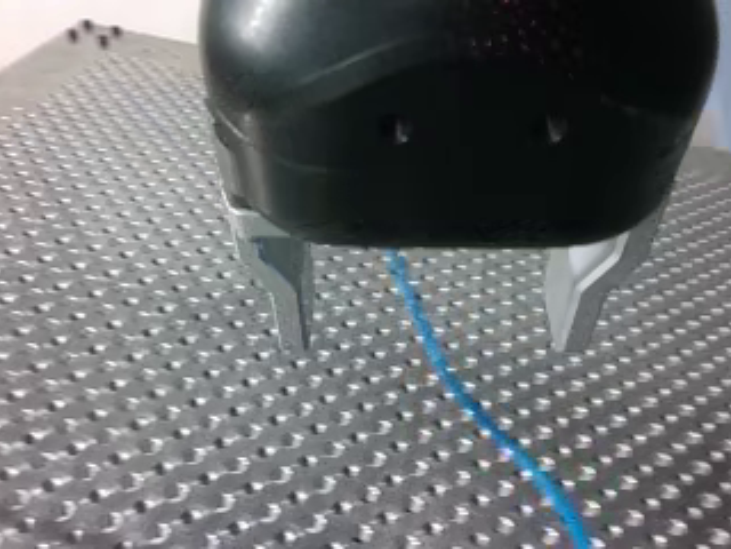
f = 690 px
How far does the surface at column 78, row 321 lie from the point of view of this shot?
37.3 centimeters
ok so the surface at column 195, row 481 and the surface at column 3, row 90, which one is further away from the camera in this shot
the surface at column 3, row 90
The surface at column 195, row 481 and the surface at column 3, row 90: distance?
42.3 centimeters
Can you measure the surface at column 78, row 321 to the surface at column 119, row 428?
8.0 centimeters
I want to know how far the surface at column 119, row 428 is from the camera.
32.0 centimeters
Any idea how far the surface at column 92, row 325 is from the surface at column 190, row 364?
6.0 centimeters
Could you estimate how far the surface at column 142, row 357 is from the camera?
35.7 centimeters
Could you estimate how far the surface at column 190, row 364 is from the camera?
35.7 centimeters
